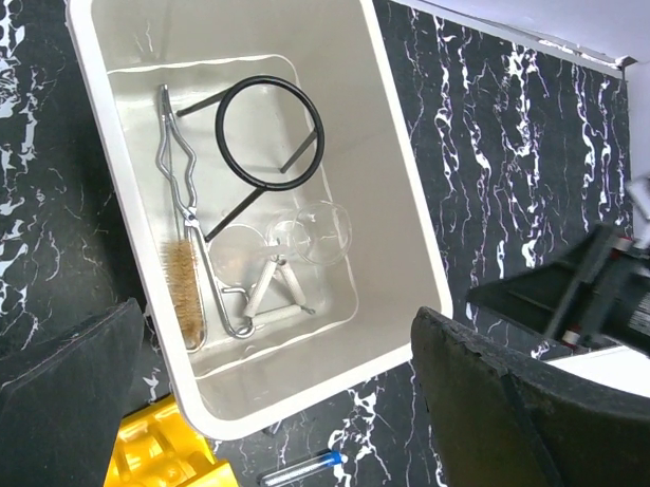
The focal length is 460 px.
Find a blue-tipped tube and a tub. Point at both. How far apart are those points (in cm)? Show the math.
Blue-tipped tube: at (280, 478), depth ≈ 43.3 cm
Tub: at (187, 44), depth ≈ 35.0 cm
Gap across the image ≈ 38.1 cm
Depth gap = 43.3 − 35.0 = 8.3 cm
Distance = √(gap across the image² + depth gap²) = √(38.1² + 8.3²) = 39.0 cm
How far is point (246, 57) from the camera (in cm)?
40.4
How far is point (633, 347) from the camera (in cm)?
33.8
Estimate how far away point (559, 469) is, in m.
0.07
